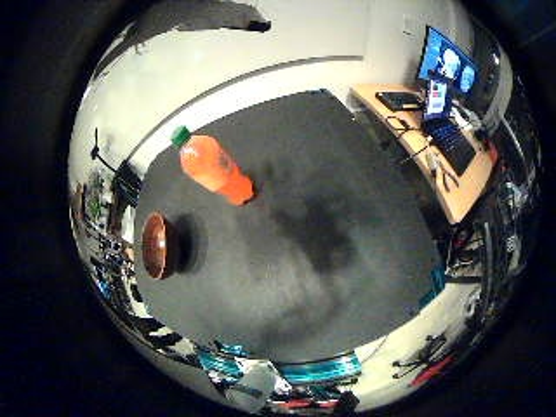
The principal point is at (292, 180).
What's the spatial distance between pixel column 216, row 219 and pixel column 376, row 225?
A) 387mm B) 1037mm C) 633mm D) 237mm
Answer: A
How far does pixel column 327, row 120 lie from the point of view of this shot?
A) 201mm B) 297mm C) 136mm D) 438mm
Answer: D
When you look at this picture and think about how far things are from the camera, which would you say is nearer, pixel column 216, row 219 or pixel column 216, row 136?
A) pixel column 216, row 136 B) pixel column 216, row 219
Answer: B
Distance from pixel column 296, row 127 to pixel column 216, row 136?
A) 638mm B) 350mm
Answer: B
How far is it from pixel column 360, row 251 over to pixel column 327, row 120?
A) 219mm B) 403mm
Answer: B
What depth would a depth sensor at the camera report for pixel column 376, row 225?
A) 250mm B) 122mm
Answer: A
Pixel column 277, row 84 is less than 1100mm from camera, true?
A) No B) Yes
Answer: B
Tell me the distance from the camera to pixel column 360, row 251.
A) 111mm B) 227mm
Answer: B
